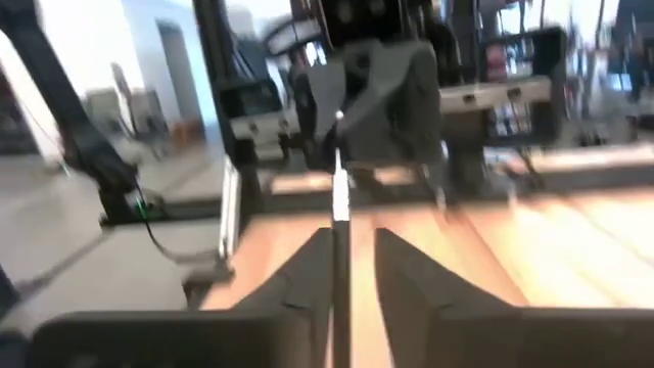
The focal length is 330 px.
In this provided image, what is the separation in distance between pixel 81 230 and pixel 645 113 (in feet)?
16.57

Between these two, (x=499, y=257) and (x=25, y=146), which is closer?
(x=499, y=257)

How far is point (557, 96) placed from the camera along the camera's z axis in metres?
0.17

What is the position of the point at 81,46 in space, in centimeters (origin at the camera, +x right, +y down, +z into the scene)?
(-266.6, -152.4, 360.8)

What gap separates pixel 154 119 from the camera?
13.229 feet

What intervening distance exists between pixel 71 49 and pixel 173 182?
1.94 m

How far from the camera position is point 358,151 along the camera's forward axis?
0.14 m

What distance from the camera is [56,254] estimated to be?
7.212 feet

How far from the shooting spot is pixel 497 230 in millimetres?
433

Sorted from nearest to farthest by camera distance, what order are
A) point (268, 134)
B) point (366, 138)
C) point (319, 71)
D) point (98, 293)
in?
point (366, 138)
point (319, 71)
point (268, 134)
point (98, 293)

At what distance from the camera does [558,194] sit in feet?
1.67

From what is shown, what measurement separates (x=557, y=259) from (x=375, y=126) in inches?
13.44

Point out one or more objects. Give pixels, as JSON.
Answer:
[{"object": "thin pale shaft", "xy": [337, 194]}]

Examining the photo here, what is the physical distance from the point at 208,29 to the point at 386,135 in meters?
0.40

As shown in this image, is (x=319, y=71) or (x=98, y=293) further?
(x=98, y=293)

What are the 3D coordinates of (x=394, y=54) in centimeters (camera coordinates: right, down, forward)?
(3.4, -6.3, 15.9)

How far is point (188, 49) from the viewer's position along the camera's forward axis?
4383 millimetres

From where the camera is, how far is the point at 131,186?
1.841 ft
